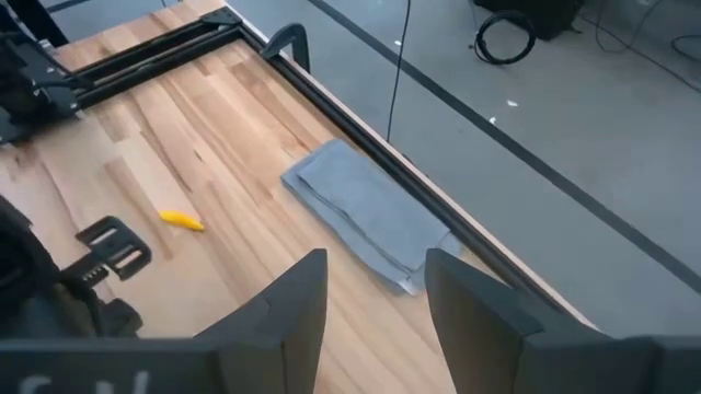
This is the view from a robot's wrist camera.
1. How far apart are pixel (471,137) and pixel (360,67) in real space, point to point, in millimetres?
It comes to 707 millimetres.
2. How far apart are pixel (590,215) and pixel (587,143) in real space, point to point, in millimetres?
It comes to 403 millimetres.
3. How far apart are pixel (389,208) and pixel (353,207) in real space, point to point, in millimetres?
It comes to 50 millimetres.
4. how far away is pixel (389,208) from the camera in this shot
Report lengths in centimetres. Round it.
Approximately 49 centimetres.
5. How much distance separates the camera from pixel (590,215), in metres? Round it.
It's about 1.50 metres away.
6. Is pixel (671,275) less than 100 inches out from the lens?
yes
